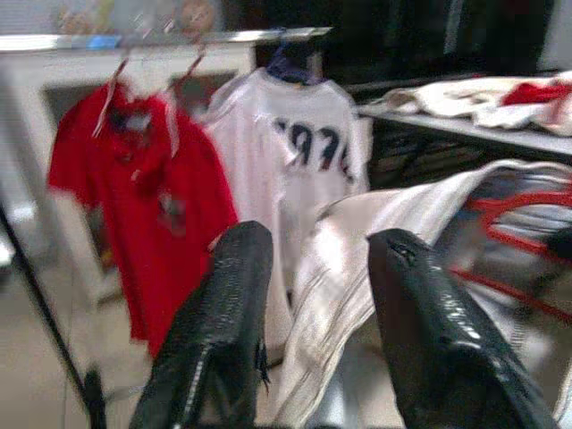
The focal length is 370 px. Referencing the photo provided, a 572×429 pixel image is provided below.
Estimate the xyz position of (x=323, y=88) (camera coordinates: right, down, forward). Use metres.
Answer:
(0.078, -0.284, 0.800)

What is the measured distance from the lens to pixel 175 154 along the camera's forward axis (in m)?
0.68

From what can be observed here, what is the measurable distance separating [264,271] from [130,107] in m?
0.69

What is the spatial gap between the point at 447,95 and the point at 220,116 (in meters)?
0.56

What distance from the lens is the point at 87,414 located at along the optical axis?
867 mm

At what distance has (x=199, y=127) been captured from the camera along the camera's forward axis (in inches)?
26.00

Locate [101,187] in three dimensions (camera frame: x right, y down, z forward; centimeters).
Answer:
(-38.6, -6.0, 74.7)

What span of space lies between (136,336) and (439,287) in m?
0.99

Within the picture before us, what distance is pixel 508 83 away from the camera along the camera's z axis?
904mm

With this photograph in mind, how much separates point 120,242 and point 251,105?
0.43 m

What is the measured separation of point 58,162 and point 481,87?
0.99 meters

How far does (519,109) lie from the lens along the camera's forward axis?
69.2 cm

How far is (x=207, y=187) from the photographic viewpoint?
27.26 inches

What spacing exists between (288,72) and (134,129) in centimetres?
35.1

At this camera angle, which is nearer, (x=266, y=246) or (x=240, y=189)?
(x=266, y=246)

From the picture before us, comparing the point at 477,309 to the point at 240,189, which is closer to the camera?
the point at 477,309

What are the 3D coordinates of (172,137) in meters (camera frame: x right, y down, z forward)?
(-0.213, -0.145, 0.664)

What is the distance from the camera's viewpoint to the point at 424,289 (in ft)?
0.23

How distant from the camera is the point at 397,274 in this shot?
78mm

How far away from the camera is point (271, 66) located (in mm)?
818

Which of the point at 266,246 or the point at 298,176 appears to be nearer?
the point at 266,246
